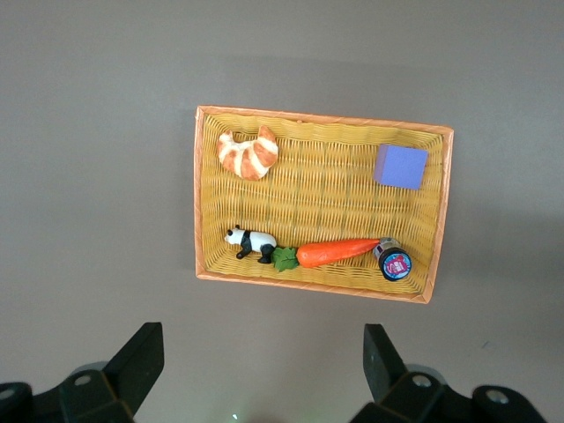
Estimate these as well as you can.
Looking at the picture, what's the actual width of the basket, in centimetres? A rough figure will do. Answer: 28
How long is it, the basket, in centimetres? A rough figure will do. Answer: 40
